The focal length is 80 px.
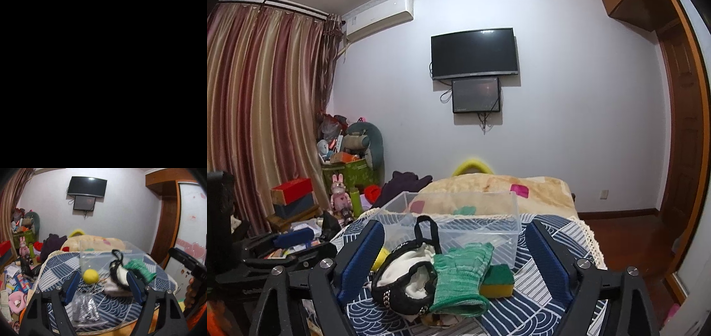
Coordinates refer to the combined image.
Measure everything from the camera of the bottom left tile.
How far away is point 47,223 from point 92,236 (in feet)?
3.755

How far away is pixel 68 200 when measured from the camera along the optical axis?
119.4 cm

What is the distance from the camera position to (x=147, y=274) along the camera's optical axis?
0.643 ft

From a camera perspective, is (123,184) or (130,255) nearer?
(130,255)

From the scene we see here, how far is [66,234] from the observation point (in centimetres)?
147.8

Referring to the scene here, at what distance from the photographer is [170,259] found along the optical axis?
1051mm

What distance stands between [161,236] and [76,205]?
2247 mm

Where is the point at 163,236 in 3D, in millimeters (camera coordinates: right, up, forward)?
(1651, 425, 1736)

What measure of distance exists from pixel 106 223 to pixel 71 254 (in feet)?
4.545

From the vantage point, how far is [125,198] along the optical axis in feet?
4.745

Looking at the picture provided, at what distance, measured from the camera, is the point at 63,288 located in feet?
0.230

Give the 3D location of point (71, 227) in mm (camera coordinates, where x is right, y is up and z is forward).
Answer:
(-647, 481, 1451)

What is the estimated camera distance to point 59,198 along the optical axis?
3.686 ft

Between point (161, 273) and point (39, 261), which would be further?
point (39, 261)

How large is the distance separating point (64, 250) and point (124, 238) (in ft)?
4.983

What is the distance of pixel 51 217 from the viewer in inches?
48.70

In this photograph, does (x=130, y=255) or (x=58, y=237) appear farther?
(x=58, y=237)
